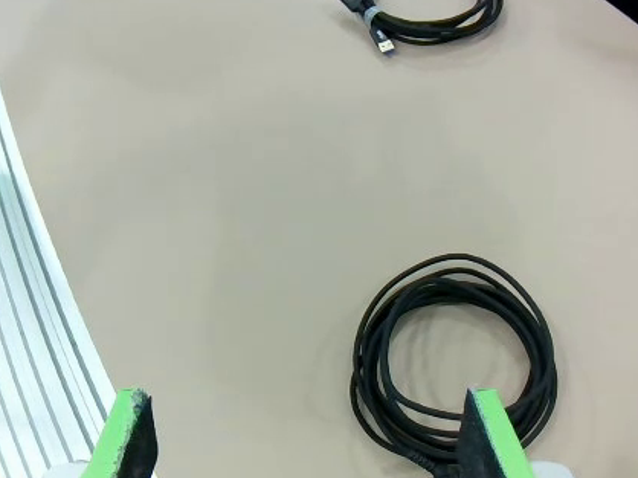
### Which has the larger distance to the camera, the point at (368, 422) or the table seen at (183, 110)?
the table seen at (183, 110)

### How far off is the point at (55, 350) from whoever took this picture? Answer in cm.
58.0 cm

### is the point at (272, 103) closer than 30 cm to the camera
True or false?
false

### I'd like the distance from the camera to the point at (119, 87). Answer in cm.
54.0 cm

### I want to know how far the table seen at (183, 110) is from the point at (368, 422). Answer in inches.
13.0 in

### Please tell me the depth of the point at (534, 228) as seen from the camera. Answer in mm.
397 mm

